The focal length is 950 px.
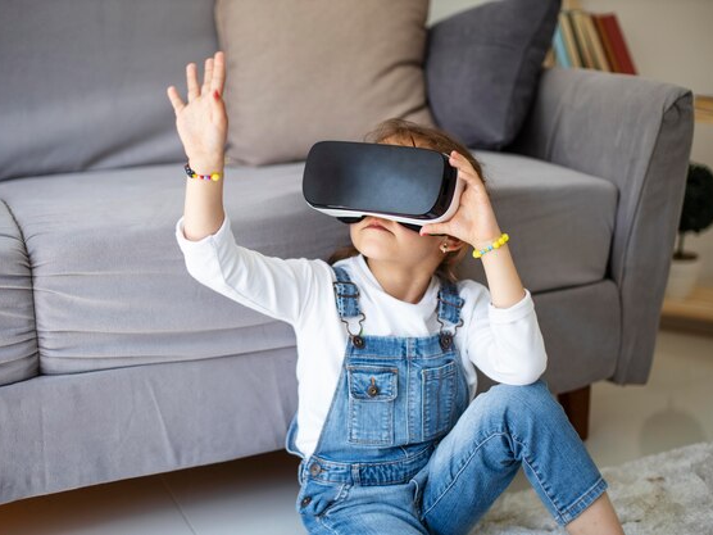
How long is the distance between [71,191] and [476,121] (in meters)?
0.82

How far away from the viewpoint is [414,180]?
1.19m

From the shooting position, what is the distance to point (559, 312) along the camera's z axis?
1.68 m

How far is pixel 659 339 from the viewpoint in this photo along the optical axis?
2.40m

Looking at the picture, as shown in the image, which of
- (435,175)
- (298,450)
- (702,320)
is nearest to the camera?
(435,175)

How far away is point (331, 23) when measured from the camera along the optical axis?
1.92 metres

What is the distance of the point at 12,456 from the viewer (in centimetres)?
132

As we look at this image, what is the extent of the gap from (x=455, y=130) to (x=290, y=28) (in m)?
0.40

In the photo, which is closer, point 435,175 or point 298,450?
point 435,175

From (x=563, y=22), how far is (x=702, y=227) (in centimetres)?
65

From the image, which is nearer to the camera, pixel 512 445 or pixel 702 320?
pixel 512 445

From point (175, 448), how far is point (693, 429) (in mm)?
1043

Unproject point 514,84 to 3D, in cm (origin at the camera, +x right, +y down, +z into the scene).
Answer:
(32, -37, 193)

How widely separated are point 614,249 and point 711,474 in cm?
43

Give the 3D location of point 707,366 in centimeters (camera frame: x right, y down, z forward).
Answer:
(81, 23, 221)

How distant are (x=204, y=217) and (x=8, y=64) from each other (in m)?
0.86

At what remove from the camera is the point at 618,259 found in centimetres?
174

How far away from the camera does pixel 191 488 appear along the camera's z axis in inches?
63.1

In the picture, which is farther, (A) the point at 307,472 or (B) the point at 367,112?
(B) the point at 367,112

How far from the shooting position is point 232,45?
191 centimetres

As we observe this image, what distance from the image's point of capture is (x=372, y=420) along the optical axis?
4.20 feet

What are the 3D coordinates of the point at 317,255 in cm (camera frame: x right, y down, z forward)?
(-6, -2, 149)

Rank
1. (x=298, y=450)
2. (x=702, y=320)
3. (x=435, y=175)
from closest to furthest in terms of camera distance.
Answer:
(x=435, y=175)
(x=298, y=450)
(x=702, y=320)
